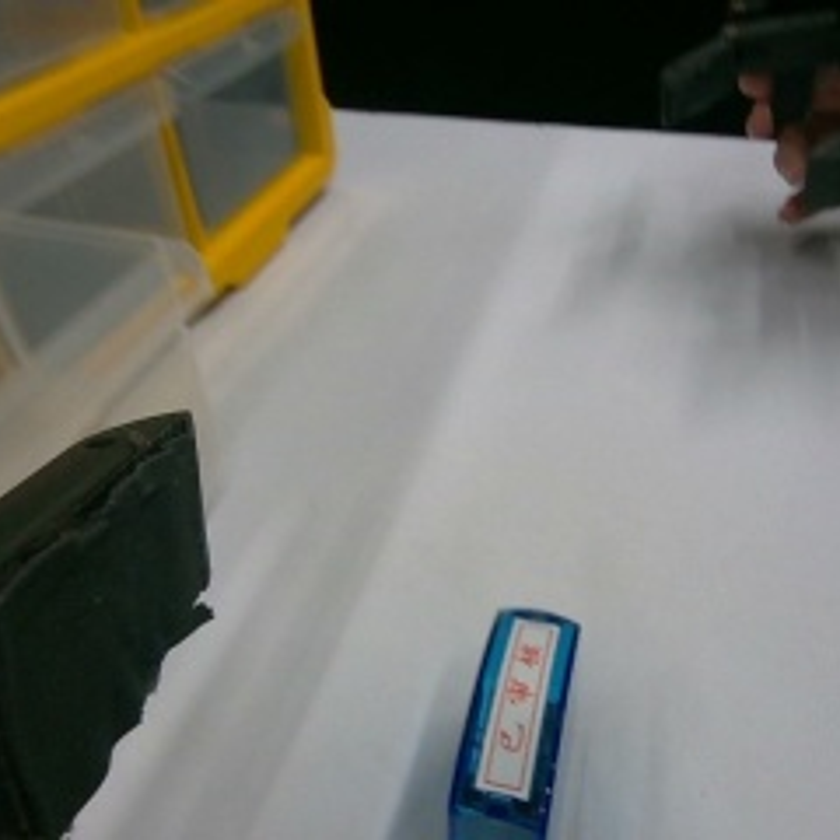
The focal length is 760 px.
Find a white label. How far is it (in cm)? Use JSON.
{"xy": [512, 736], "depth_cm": 14.5}
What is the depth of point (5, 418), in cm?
14.8
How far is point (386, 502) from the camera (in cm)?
27.0
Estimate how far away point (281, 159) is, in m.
0.42
